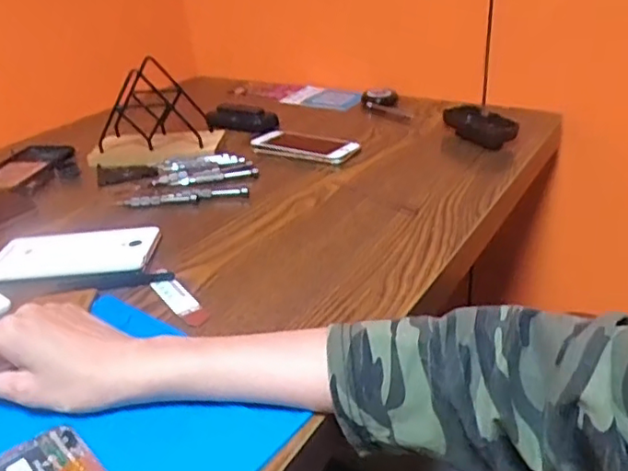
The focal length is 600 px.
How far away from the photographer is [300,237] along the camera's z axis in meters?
0.569

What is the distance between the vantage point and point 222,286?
0.512 m

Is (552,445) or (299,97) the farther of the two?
(299,97)

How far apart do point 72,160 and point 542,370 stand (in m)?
0.699

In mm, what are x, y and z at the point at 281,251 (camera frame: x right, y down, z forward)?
(-30, 15, 555)

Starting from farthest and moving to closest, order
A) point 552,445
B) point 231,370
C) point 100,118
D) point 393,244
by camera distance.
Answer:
point 100,118
point 393,244
point 231,370
point 552,445

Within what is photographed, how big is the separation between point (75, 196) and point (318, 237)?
0.323 meters

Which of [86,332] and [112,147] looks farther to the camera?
[112,147]

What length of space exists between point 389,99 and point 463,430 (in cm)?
64.5

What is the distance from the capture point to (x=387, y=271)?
20.08 inches

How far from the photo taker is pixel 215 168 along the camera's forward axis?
28.86 inches

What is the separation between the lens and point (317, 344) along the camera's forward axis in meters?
0.373

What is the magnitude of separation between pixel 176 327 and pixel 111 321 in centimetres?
5.9

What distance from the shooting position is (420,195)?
63.5cm

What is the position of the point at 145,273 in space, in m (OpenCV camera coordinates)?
(-0.146, 0.033, 0.522)

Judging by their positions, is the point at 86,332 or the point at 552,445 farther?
the point at 86,332

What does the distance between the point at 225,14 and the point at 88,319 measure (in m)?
0.850

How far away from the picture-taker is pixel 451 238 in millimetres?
554

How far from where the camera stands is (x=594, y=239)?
0.956 metres

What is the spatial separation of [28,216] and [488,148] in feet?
1.787

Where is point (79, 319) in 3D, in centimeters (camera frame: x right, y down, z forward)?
(-15.7, 5.6, 40.1)

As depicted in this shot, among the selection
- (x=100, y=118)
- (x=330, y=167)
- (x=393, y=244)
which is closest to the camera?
(x=393, y=244)

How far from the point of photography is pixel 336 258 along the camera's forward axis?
54.1cm
